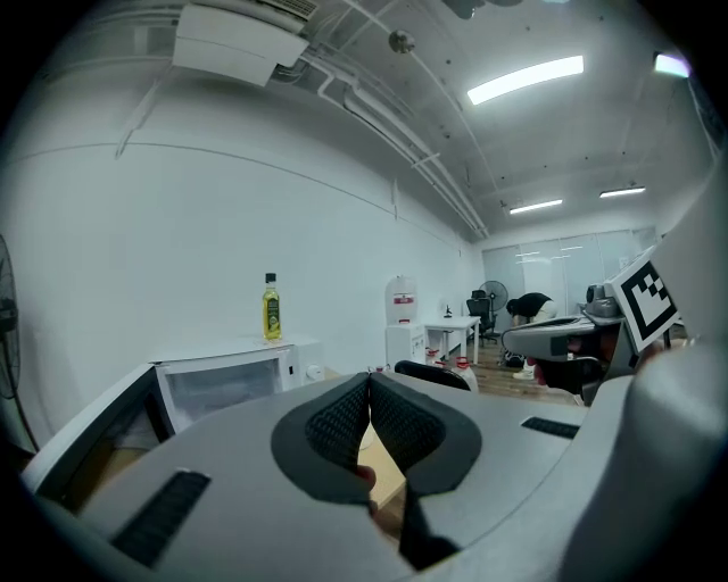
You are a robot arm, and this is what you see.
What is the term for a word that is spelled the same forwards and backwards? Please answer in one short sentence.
Such a word is called a palindrome.
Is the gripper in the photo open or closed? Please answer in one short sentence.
The gripper is closed, with the tips of its fingers touching.
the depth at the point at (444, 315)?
about 2.74m
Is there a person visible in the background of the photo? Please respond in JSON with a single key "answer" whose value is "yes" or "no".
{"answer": "yes"}
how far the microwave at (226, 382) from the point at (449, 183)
about 3.11m
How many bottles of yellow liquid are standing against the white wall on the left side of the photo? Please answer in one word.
One
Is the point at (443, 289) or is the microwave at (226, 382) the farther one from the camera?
the point at (443, 289)
